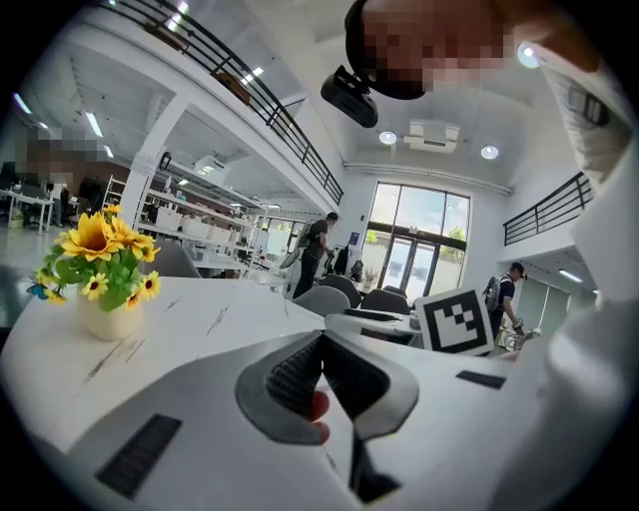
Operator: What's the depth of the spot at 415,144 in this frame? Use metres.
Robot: 3.598m from the camera.
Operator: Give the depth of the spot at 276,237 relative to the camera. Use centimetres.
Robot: Roughly 721.2cm from the viewpoint.
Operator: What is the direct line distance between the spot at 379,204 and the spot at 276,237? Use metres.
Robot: Around 4.917m.
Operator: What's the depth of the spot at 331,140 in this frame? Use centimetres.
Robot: 441.0cm, roughly.
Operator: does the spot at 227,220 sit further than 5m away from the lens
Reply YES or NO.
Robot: NO
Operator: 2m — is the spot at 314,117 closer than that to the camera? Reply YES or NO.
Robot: NO
